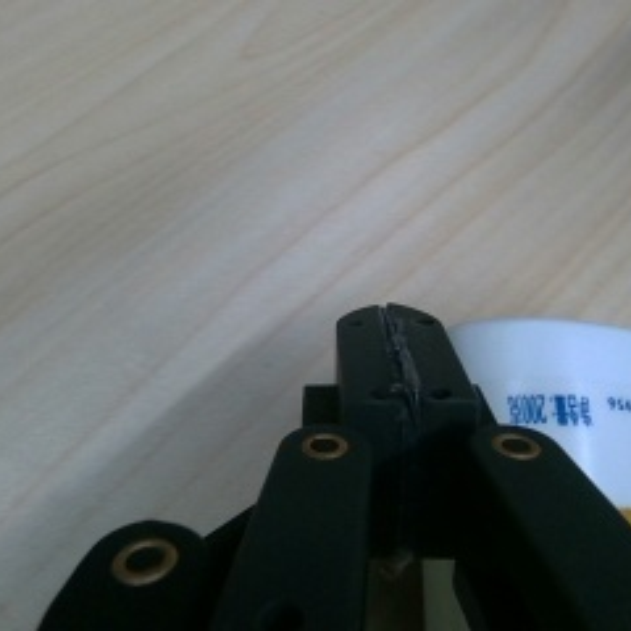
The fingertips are 1.6 cm off the tabletop.
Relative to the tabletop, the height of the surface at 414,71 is 0.0 cm.
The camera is 12.1 cm above the tabletop.
